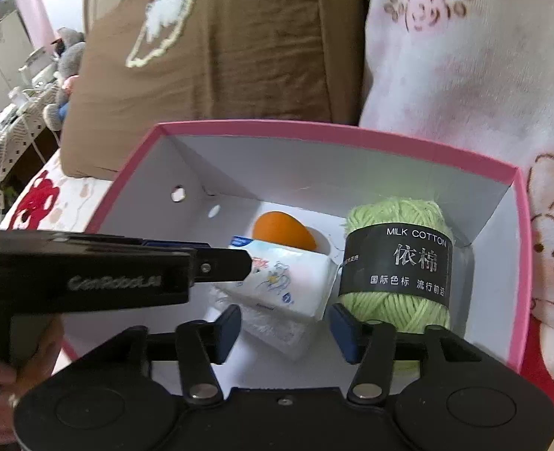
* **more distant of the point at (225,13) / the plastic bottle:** not in this picture
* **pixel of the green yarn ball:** (397,266)
